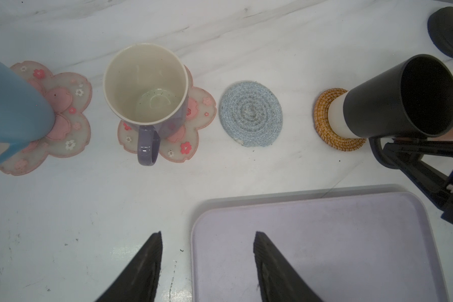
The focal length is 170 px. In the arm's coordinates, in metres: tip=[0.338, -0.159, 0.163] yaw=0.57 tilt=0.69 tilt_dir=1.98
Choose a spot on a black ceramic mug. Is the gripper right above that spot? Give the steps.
Black ceramic mug: at (399, 96)
Spot straight below the gripper: (195, 208)
Error right in the image ≈ 0.215 m
Error up in the image ≈ 0.118 m
Image right, in the arm's axes = (cos(yaw), sin(yaw)) = (cos(0.57), sin(0.57)) = (0.842, 0.540)
Image up, in the arm's axes = (-sin(yaw), cos(yaw)) = (-0.540, 0.842)
Move = error right · image right + error up · image up = 0.215 · (0.842, 0.540) + 0.118 · (-0.540, 0.842) = (0.117, 0.215) m
Goal = tip + move = (0.338, -0.159) + (0.117, 0.215) = (0.455, 0.056) m
Distance to move = √(0.117² + 0.215²) = 0.245 m
Lined up (within 0.02 m)? 0.245 ≥ 0.02, so no
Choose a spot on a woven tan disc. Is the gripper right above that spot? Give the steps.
Woven tan disc: at (325, 115)
Spot straight below the gripper: (195, 208)
Error right in the image ≈ 0.223 m
Error up in the image ≈ 0.140 m
Image right, in the arm's axes = (cos(yaw), sin(yaw)) = (cos(0.57), sin(0.57)) = (0.842, 0.540)
Image up, in the arm's axes = (-sin(yaw), cos(yaw)) = (-0.540, 0.842)
Move = error right · image right + error up · image up = 0.223 · (0.842, 0.540) + 0.140 · (-0.540, 0.842) = (0.112, 0.238) m
Goal = tip + move = (0.338, -0.159) + (0.112, 0.238) = (0.450, 0.079) m
Distance to move = √(0.112² + 0.238²) = 0.263 m
Lined up (within 0.02 m)? 0.263 ≥ 0.02, so no
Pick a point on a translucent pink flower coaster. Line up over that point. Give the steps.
Translucent pink flower coaster: at (74, 105)
Spot straight below the gripper: (195, 208)
Error right in the image ≈ -0.179 m
Error up in the image ≈ 0.140 m
Image right, in the arm's axes = (cos(yaw), sin(yaw)) = (cos(0.57), sin(0.57)) = (0.842, 0.540)
Image up, in the arm's axes = (-sin(yaw), cos(yaw)) = (-0.540, 0.842)
Move = error right · image right + error up · image up = -0.179 · (0.842, 0.540) + 0.140 · (-0.540, 0.842) = (-0.226, 0.021) m
Goal = tip + move = (0.338, -0.159) + (-0.226, 0.021) = (0.112, -0.138) m
Distance to move = √((-0.226)² + 0.021²) = 0.227 m
Lined up to begin with (within 0.02 m)? 0.227 ≥ 0.02, so no
